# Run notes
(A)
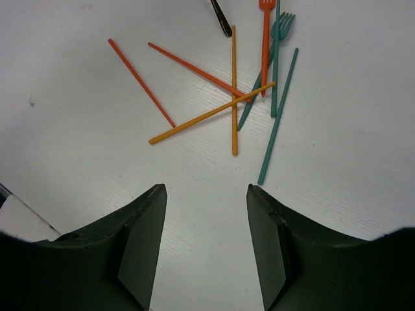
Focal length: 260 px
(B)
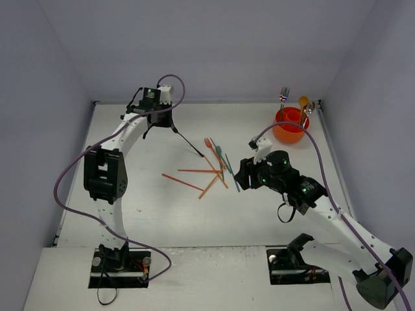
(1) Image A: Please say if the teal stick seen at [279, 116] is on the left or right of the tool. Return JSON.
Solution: {"value": "right"}
